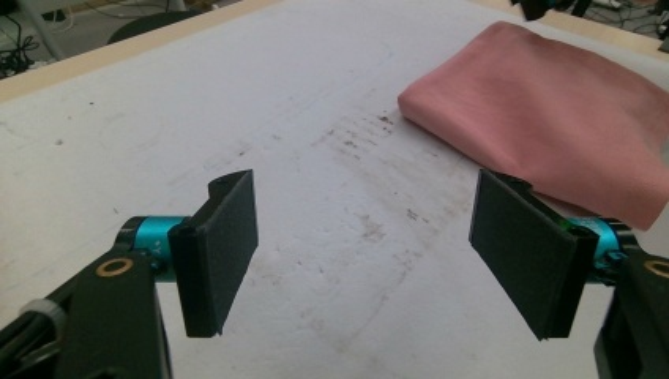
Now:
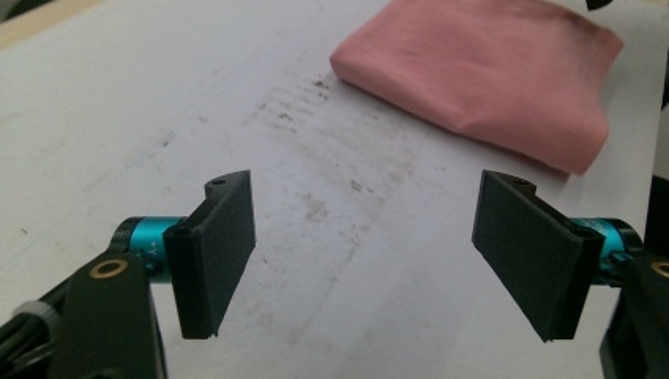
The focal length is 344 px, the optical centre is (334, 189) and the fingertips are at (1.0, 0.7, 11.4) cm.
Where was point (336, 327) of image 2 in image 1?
[383, 343]
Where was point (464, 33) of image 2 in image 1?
[527, 90]
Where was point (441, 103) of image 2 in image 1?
[499, 151]
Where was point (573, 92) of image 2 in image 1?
[633, 149]
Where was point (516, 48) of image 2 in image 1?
[578, 106]
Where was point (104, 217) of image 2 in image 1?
[182, 208]
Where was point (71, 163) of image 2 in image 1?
[160, 159]
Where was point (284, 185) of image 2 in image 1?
[345, 204]
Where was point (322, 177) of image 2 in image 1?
[381, 202]
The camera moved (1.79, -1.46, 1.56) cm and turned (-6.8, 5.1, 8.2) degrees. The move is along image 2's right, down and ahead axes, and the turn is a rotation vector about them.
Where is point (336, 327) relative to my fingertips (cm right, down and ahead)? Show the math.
Match in image 1: (383, 343)
Lens distortion: small
Corrected for the turn = (383, 343) rotated by (6.8, -5.1, -8.2) degrees = (368, 289)
Disparity in y = 289 - 327 = -38 px
Pixels from centre = 289 - 189 = 100 px
Depth = (focal length · move down - pixels from centre · move ahead) / disparity = (344 · (-1.46) - 100 · 1.56) / (-38) = (-502.24 - 156) / (-38) = -658.24 / (-38) = 17.3 cm
Right of the camera = (x - centre x) · depth / focal length = (336 - 334) · 17.3 / 344 = 0.1 cm
Down from the camera = (y - centre y) · depth / focal length = (327 - 189) · 17.3 / 344 = 6.9 cm
Offset = (right, down, depth) - fingertips = (0.1, 6.9, 17.3) - (1.0, 0.7, 11.4) = (-0.9, 6.2, 5.9) cm
Between the fingers? no
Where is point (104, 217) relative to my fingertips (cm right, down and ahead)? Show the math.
Match in image 1: (182, 208)
Lens distortion: small
Corrected for the turn = (182, 208) rotated by (6.8, -5.1, -8.2) degrees = (146, 192)
Disparity in x = 146 - 104 = 42 px
Pixels from centre = 146 - 334 = -188 px
Depth = (focal length · move right - pixels from centre · move ahead) / disparity = (344 · 1.79 - (-188) · 1.56) / 42 = (615.76 - (-293.28)) / 42 = 909.04 / 42 = 21.6 cm
Right of the camera ≈ -14.6 cm
Down from the camera ≈ 1.8 cm
Offset = (right, down, depth) - fingertips = (-14.6, 1.8, 21.6) - (1.0, 0.7, 11.4) = (-15.6, 1.1, 10.2) cm
Between the fingers? no
